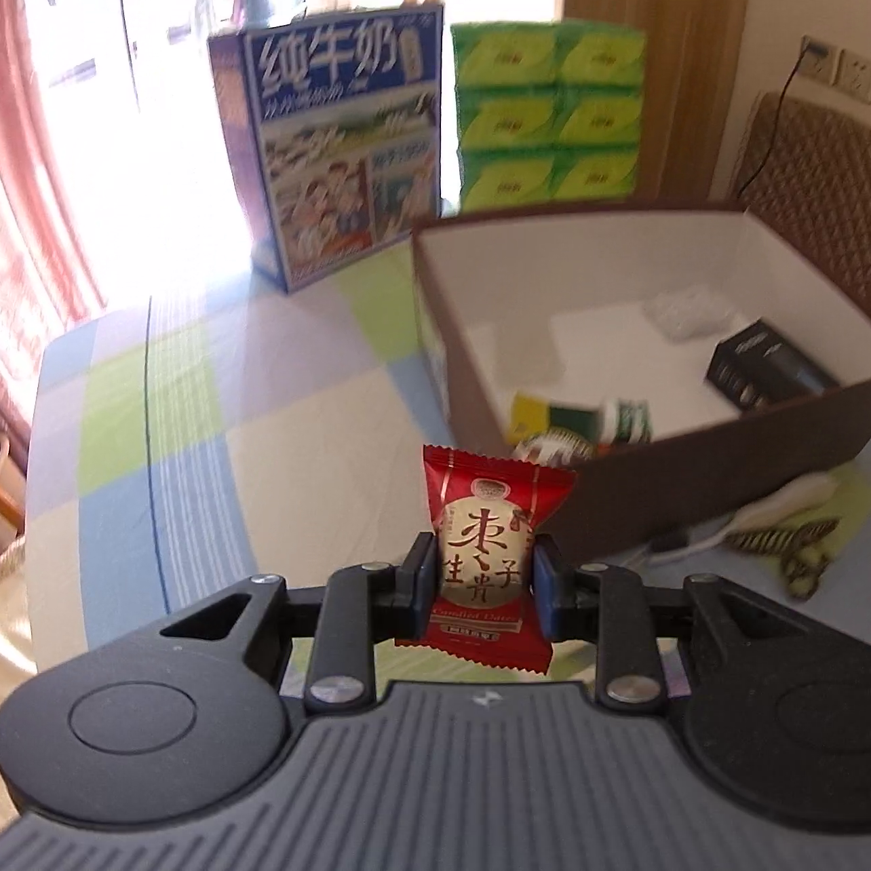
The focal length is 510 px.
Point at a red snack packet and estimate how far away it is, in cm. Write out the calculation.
Pixel: (487, 505)
Edges: (472, 661), (500, 459)
Span in pixels = sqrt((500 - 472)**2 + (661 - 459)**2) = 204 px
Actual span ~ 6.2 cm
Distance from the camera = focal length * actual span / span in pixels = 510 * 6.2 / 204 = 15.5 cm
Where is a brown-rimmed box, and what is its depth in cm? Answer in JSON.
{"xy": [528, 300], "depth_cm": 44.9}
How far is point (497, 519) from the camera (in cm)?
14.5
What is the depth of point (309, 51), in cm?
33.5
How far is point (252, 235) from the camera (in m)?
0.47
